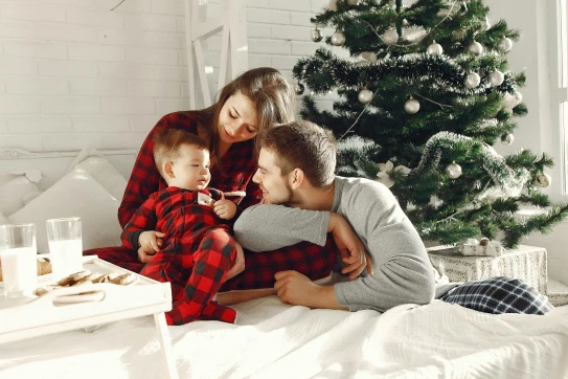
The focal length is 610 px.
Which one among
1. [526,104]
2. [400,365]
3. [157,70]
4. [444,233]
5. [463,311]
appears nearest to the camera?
[400,365]

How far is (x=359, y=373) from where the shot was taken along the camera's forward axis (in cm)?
120

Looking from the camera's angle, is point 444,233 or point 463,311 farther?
point 444,233

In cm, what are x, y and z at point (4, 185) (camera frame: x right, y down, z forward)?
(-125, -2, 268)

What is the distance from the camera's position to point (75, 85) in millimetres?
3042

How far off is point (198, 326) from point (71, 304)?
541 mm

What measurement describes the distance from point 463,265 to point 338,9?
1295 millimetres

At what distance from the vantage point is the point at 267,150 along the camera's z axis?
1843 mm

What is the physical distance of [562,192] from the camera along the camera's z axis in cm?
379

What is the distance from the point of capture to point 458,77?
2739mm

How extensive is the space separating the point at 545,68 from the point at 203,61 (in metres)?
2.12

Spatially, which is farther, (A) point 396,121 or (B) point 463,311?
(A) point 396,121

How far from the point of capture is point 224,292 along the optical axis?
1.87m

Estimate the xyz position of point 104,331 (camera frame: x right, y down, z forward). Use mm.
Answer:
(-485, 382, 1623)

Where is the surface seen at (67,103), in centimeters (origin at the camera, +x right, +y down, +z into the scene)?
(-109, -44, 302)

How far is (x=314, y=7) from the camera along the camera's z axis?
12.4ft

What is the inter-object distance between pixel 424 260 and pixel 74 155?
198 centimetres

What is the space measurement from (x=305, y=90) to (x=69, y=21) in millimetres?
1394

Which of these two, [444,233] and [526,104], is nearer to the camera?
[444,233]

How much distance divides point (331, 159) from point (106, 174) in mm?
1382

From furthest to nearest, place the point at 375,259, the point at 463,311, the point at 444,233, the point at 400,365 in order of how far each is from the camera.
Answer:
1. the point at 444,233
2. the point at 375,259
3. the point at 463,311
4. the point at 400,365

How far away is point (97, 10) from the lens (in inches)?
122

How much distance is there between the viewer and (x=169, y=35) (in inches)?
130
